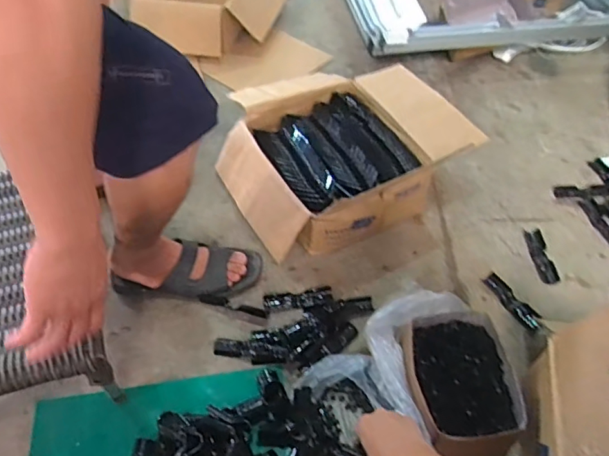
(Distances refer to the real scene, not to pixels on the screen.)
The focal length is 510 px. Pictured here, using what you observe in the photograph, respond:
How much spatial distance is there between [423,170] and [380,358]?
369 millimetres

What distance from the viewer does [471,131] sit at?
1.021m

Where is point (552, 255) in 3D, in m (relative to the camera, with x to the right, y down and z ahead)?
(0.492, 0.056, 1.047)

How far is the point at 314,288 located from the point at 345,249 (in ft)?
0.329

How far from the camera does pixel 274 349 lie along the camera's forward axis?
871mm

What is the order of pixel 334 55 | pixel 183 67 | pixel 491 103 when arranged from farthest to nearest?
pixel 334 55 → pixel 491 103 → pixel 183 67

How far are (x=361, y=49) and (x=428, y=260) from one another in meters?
0.706

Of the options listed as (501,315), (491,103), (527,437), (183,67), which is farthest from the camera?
(491,103)

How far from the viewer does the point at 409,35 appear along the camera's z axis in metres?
1.236

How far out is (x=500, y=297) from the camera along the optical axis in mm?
979

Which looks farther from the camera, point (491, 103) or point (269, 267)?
point (491, 103)

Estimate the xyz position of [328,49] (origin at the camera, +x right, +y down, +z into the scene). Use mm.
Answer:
(68, -505, 1456)

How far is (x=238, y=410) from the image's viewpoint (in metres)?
0.790

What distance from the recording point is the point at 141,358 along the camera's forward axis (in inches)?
34.71

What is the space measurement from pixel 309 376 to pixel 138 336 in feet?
1.024

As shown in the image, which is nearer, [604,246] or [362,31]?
[604,246]

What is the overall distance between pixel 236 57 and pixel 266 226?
0.617 metres

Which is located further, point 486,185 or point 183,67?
point 486,185

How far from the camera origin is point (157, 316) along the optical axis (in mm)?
924

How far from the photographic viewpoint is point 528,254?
3.471 feet

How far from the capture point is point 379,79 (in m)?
1.123

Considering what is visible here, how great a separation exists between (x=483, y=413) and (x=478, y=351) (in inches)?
3.79

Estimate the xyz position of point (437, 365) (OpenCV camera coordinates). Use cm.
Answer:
(21.5, 22.3, 84.5)
